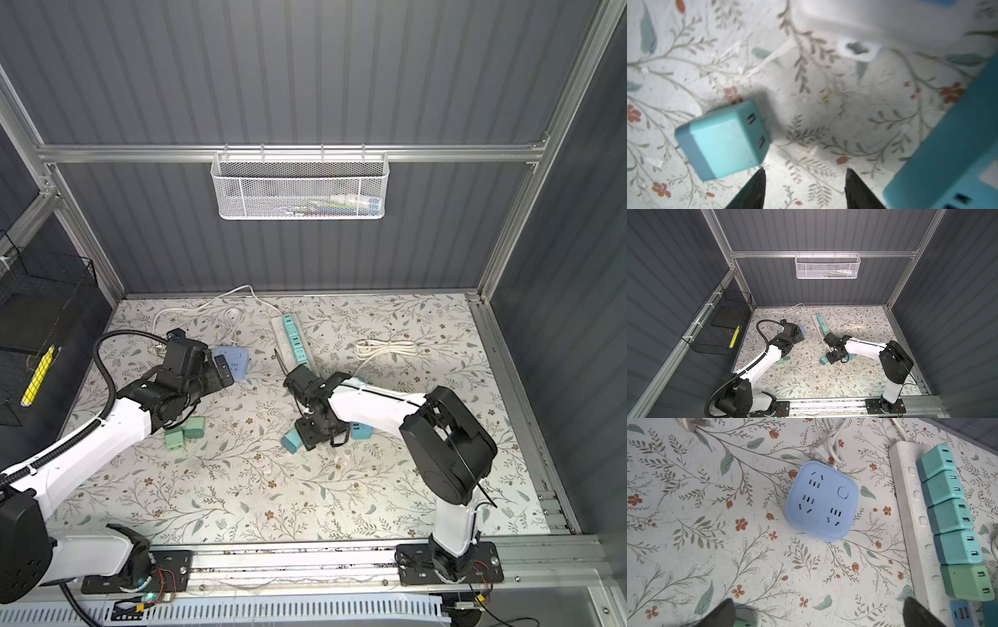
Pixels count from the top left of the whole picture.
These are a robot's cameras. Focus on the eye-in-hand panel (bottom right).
Looking down the gripper's axis, the fingertips are behind the white power strip at pixel (914, 516) by 17.7 cm.
From the end effector fingertips to the blue square socket block at pixel (822, 501) it is 15.9 cm.
The white power strip at pixel (914, 516) is positioned to the gripper's right.
